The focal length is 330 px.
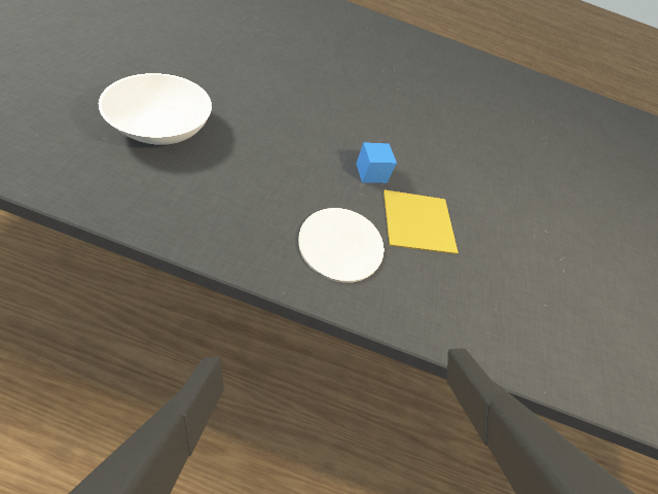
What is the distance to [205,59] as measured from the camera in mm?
499

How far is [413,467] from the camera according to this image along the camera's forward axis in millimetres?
821

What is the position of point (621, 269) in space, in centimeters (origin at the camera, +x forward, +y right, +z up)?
(42.8, 37.9, -2.9)

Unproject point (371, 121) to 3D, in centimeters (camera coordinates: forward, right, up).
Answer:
(49.6, 6.4, 18.7)

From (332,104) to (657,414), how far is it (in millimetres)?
525

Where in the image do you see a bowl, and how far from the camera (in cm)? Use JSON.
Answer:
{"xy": [155, 108], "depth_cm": 41.3}

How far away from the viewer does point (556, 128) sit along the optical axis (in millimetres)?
597

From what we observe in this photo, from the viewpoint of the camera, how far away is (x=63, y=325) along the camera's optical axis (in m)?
0.839

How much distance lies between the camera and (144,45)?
0.487 metres

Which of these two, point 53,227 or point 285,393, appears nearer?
point 53,227

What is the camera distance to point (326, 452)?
2.632ft

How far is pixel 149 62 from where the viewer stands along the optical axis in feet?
1.537

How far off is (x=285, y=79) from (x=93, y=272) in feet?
2.614

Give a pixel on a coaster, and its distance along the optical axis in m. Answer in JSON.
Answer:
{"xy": [340, 245], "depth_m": 0.356}

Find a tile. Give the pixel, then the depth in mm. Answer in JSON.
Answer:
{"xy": [418, 222], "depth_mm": 398}

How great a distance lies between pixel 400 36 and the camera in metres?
0.675

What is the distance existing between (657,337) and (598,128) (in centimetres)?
43.5

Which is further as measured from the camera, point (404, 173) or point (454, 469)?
point (454, 469)

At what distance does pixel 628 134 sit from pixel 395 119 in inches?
19.47

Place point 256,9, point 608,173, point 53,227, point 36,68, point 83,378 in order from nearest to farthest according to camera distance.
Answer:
point 53,227 < point 36,68 < point 608,173 < point 256,9 < point 83,378

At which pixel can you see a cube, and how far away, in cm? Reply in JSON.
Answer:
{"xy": [375, 163], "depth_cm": 39.5}
